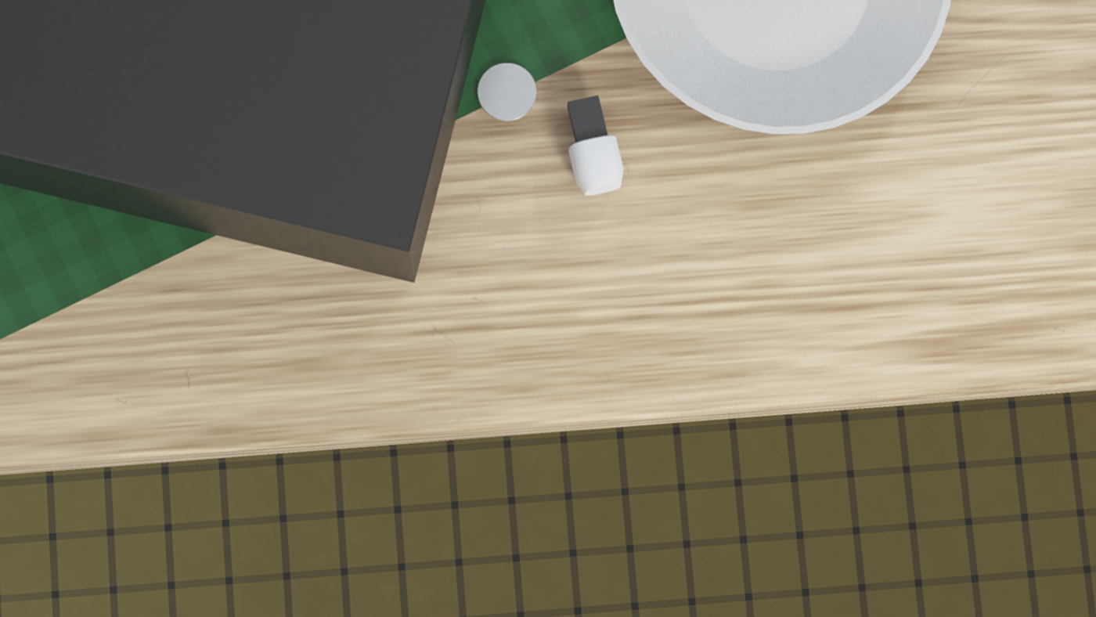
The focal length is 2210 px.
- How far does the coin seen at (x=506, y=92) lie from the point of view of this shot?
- Approx. 91.6 cm.
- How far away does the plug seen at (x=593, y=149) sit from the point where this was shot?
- Approx. 89.6 cm.
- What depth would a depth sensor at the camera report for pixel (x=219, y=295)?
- Approx. 90.1 cm.
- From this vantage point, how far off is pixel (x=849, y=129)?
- Approx. 92.1 cm.
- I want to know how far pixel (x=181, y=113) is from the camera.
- Approx. 83.9 cm.
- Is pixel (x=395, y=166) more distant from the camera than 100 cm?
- No.
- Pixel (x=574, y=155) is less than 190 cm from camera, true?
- Yes.
